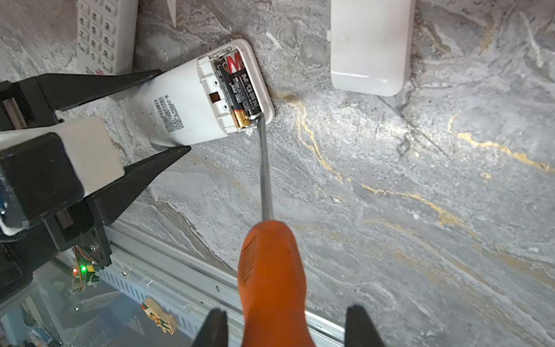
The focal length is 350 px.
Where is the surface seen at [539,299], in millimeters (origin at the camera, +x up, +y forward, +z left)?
(-59, 188, -135)

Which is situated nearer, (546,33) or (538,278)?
(546,33)

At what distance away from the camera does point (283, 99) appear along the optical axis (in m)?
0.218

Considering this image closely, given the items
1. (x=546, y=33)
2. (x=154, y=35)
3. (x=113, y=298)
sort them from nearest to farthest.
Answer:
(x=546, y=33) → (x=154, y=35) → (x=113, y=298)

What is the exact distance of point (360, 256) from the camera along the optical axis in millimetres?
244

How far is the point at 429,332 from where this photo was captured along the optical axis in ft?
0.792

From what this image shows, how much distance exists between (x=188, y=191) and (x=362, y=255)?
16.3cm

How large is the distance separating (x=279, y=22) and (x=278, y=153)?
83 millimetres

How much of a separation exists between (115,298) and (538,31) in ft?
1.905

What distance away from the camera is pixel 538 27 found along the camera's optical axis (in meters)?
0.133

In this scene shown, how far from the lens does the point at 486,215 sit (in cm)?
18.2

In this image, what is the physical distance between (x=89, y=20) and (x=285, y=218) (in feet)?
0.658

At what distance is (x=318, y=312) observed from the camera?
0.973ft

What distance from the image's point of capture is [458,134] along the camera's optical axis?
0.170m

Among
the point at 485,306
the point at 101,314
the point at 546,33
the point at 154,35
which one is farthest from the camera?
the point at 101,314

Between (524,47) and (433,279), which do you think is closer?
(524,47)

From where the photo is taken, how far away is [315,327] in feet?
1.015

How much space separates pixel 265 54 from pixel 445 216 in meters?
0.135

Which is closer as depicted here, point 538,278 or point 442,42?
point 442,42

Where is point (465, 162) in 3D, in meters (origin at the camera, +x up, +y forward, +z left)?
(0.006, 0.175, -0.094)

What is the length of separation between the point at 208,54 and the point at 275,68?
4.6 cm

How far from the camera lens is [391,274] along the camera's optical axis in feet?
0.774

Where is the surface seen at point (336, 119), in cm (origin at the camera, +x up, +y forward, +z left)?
(3.1, 20.4, -3.4)
